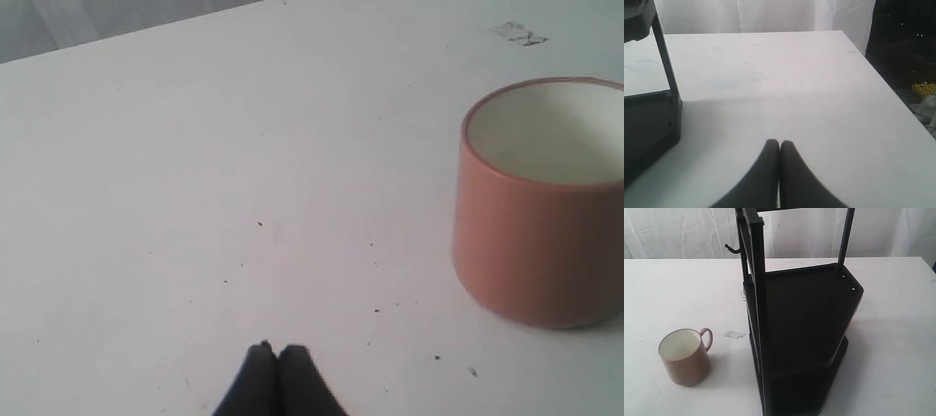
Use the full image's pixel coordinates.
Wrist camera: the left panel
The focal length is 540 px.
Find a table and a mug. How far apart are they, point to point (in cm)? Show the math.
Table: at (139, 219), depth ≈ 38.2 cm
Mug: at (542, 209), depth ≈ 20.5 cm
Offset in the image plane ≈ 19.5 cm
Depth offset = 38.2 - 20.5 = 17.7 cm
Distance = √(offset in the image plane² + depth offset²) = √(19.5² + 17.7²) = 26.3 cm
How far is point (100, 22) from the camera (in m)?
0.719
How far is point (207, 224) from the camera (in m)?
0.360
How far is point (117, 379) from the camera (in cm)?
28.0
